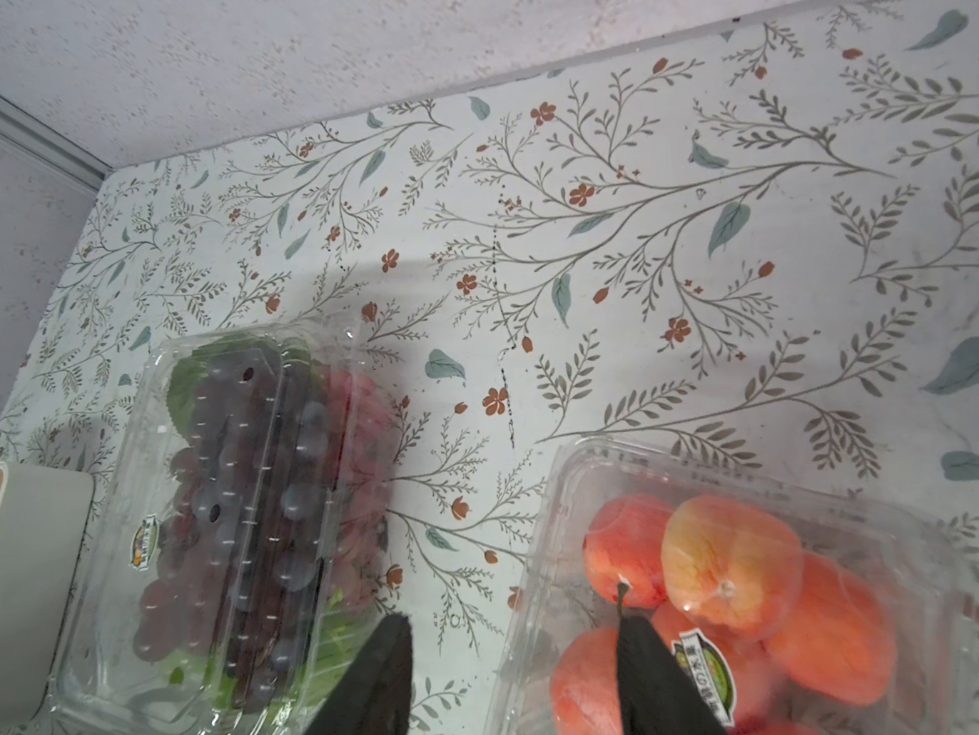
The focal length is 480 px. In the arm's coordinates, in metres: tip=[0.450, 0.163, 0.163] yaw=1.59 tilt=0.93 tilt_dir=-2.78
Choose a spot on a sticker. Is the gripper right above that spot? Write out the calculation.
Sticker: pixel (698, 653)
Spot straight below the gripper: (647, 614)
Error right in the picture: about 0.026 m
Error up in the picture: about -0.007 m
Picture right, in the arm's axes = (cos(yaw), sin(yaw)) = (cos(1.59), sin(1.59)) = (-0.019, 1.000)
Picture up, in the arm's axes = (-sin(yaw), cos(yaw)) = (-1.000, -0.019)
Move = error right * picture right + error up * picture up = 0.026 * (-0.019, 1.000) + (-0.007) * (-1.000, -0.019) = (0.007, 0.026) m
New position = tip + move = (0.450, 0.163) + (0.007, 0.026) = (0.457, 0.189) m
Length of the move = sqrt(0.007^2 + 0.026^2) = 0.027 m
Lined up (within 0.02 m)? 0.027 >= 0.02, so no
